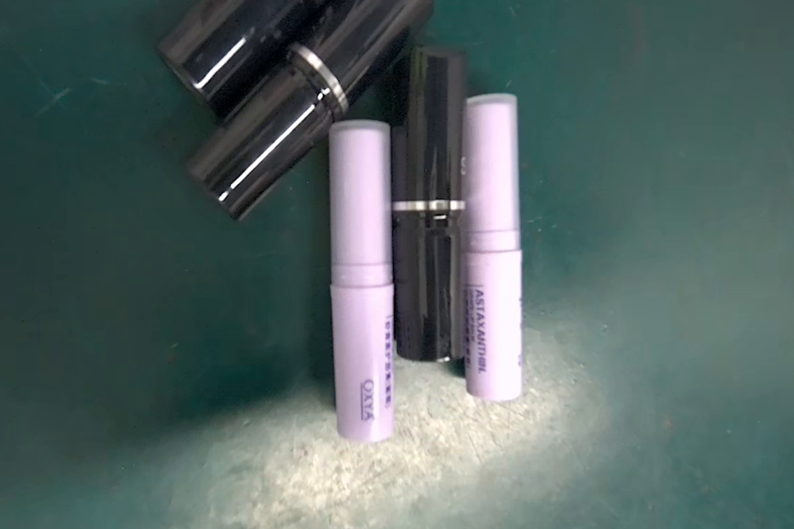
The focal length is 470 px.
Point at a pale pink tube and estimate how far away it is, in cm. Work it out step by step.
Pixel: (358, 140)
Edges: (332, 281), (392, 280)
Size in the image = √((392 - 332)² + (281 - 280)²) = 60 px
Physical size ≈ 1.6 cm
Depth = focal length × physical size / size in the image = 470 × 1.6 / 60 = 12.5 cm
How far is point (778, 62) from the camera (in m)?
0.165
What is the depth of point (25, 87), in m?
0.114
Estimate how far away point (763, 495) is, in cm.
19.3
